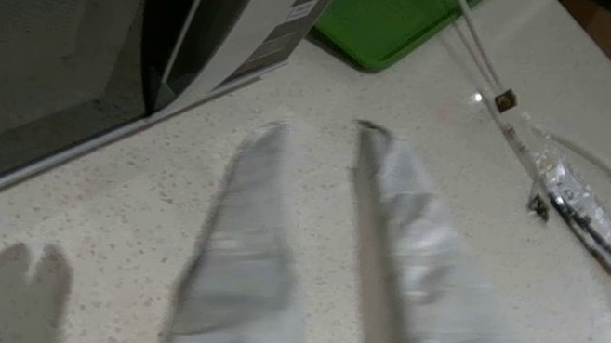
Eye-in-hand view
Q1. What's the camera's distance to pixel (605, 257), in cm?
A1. Approx. 52.7 cm

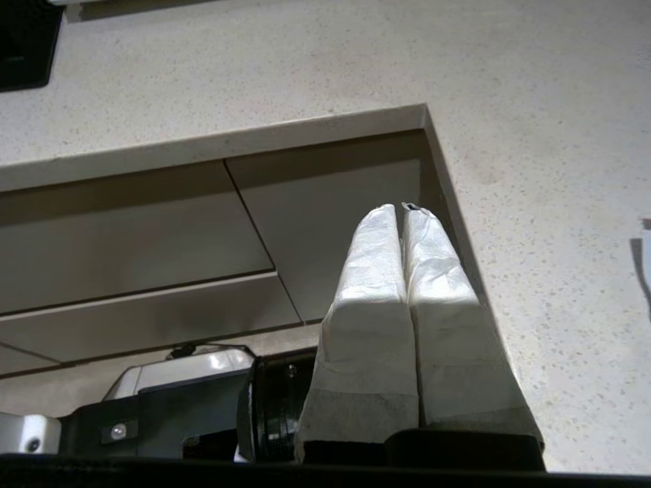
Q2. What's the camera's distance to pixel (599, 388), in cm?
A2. Approx. 30.3 cm

